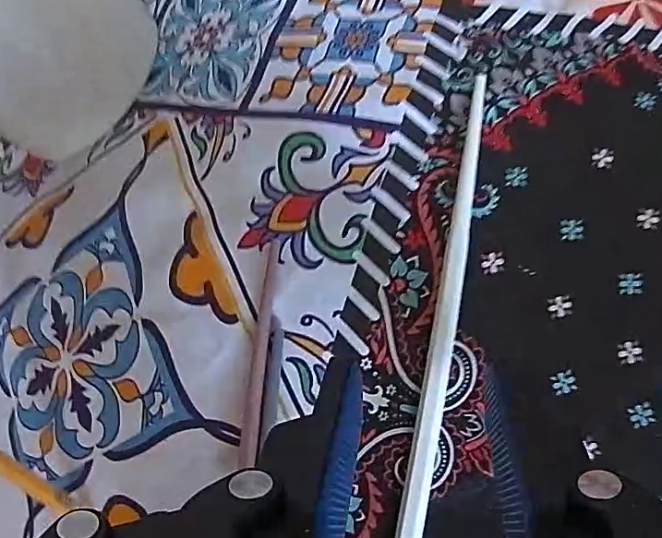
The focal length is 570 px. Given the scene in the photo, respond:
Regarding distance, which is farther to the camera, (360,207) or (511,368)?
(360,207)

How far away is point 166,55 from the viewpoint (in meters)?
0.226

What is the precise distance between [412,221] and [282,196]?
1.76 inches

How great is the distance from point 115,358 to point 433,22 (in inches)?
6.28

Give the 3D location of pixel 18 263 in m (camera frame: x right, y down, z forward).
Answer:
(-0.134, -0.001, 0.217)

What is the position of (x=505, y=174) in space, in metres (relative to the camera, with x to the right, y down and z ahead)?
(0.050, -0.027, 0.158)

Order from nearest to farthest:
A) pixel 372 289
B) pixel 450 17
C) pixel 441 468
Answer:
1. pixel 441 468
2. pixel 372 289
3. pixel 450 17

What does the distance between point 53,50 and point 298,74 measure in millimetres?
92

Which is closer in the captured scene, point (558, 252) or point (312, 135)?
point (558, 252)

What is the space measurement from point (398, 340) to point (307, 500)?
0.262 feet

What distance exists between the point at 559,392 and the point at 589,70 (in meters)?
0.101

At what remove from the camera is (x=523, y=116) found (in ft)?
0.535

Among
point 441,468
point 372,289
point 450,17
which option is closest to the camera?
point 441,468

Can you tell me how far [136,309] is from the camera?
0.618 ft

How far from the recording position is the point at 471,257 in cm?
15.5

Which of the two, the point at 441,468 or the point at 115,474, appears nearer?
the point at 441,468

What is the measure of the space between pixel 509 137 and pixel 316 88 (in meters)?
0.070

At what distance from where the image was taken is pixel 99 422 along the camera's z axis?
18.1cm

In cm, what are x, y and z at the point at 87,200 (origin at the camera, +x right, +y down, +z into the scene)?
(-9.8, -2.6, 21.2)

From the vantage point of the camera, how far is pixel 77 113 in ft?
0.670

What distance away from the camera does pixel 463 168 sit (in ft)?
0.534

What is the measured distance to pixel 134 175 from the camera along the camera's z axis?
0.207 meters

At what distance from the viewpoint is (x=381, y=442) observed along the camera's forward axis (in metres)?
0.148
